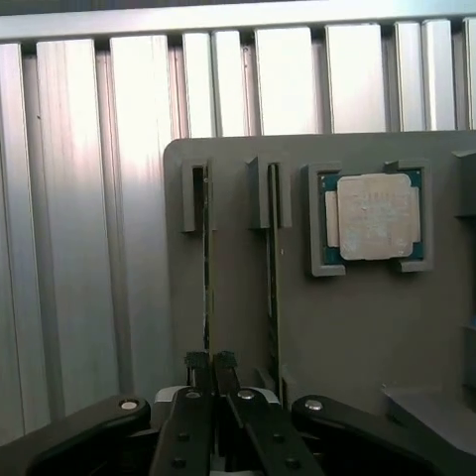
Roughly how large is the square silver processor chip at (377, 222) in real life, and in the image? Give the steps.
Actual span ≈ 4.2 cm
Edge pixels: (375, 173), (380, 258)
Apparent span = √((380 − 375)² + (258 − 173)²) = 85 px
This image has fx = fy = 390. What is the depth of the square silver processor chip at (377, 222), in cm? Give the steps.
Depth = focal length × actual span / apparent span = 390 × 4.2 / 85 = 19.3 cm
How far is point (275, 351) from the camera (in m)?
0.197
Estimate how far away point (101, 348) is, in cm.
21.3
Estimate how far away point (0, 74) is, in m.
0.211
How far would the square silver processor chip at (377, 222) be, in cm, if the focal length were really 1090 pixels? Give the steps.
Depth = focal length × actual span / apparent span = 1090 × 4.2 / 85 = 53.9 cm
